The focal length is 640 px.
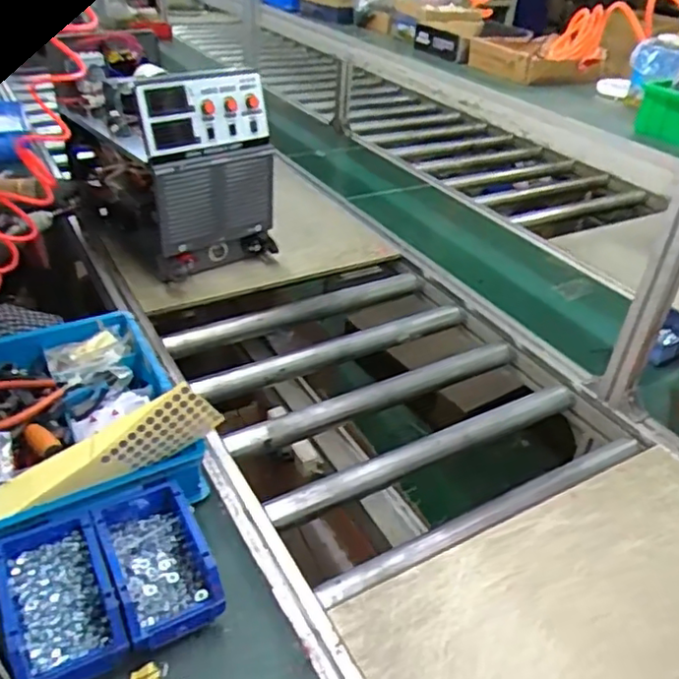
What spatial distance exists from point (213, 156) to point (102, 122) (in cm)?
24.8

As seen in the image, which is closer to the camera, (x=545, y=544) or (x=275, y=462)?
(x=545, y=544)

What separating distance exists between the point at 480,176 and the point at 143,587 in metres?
1.750

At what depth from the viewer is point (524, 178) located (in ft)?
6.985

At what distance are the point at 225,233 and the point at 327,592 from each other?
0.762 m

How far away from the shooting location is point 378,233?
4.896 ft

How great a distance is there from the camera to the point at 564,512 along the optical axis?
86.8 cm

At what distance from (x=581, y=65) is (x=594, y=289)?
1.455 ft

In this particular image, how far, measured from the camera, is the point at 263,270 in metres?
1.323

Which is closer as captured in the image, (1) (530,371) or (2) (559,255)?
(1) (530,371)

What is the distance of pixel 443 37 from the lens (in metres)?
1.329

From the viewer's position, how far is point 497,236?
165.4cm

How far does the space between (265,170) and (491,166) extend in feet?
3.640

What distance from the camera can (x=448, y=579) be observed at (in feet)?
2.538

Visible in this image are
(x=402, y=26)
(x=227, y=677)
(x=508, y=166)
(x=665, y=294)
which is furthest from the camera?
(x=508, y=166)

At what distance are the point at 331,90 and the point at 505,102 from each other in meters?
1.540

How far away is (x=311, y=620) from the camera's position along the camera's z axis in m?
0.727

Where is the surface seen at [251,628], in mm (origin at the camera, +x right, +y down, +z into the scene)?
(-97, 318, 699)

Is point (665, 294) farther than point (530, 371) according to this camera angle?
No

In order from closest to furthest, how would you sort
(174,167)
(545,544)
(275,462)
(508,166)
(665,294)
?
(545,544) → (665,294) → (174,167) → (275,462) → (508,166)

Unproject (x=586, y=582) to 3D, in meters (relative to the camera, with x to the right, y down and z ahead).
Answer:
(0.306, 0.300, 0.787)

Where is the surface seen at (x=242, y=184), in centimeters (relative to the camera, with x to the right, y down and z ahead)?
(-18.8, -30.0, 123.1)

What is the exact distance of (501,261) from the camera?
5.328ft
